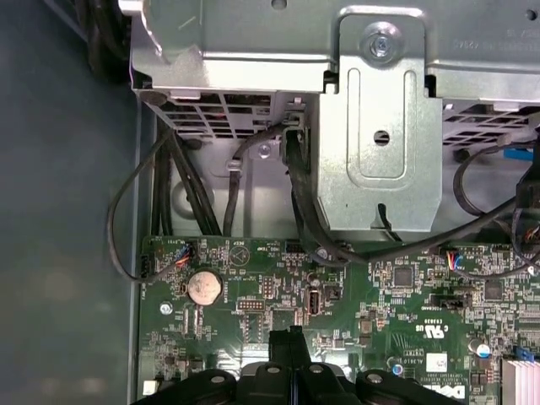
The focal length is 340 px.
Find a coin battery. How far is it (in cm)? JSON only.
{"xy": [203, 288], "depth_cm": 19.9}
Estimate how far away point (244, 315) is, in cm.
20.5
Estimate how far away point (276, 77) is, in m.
0.13
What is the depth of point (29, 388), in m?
0.11
